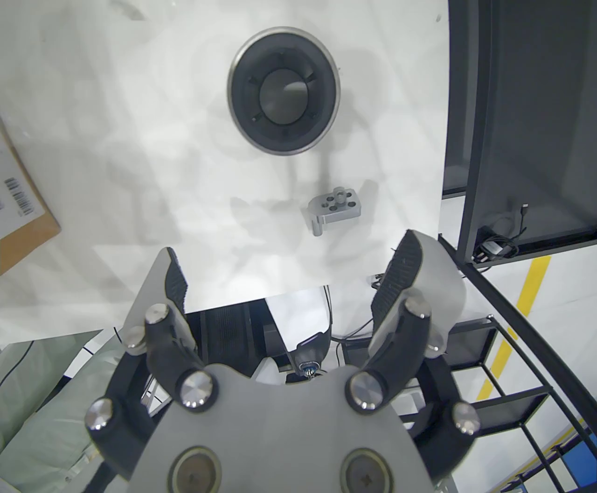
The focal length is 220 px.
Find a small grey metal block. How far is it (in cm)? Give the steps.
Pixel: (341, 204)
Endpoints: (311, 219), (357, 196)
Size in pixels = √((357 − 311)² + (219 − 196)²) = 51 px
Actual size ≈ 4.3 cm
Distance from the camera = focal length × actual size ÷ size in pixels = 220 × 4.3 ÷ 51 = 18.5 cm
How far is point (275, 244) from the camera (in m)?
0.224
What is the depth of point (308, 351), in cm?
67.4
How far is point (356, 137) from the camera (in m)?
0.171
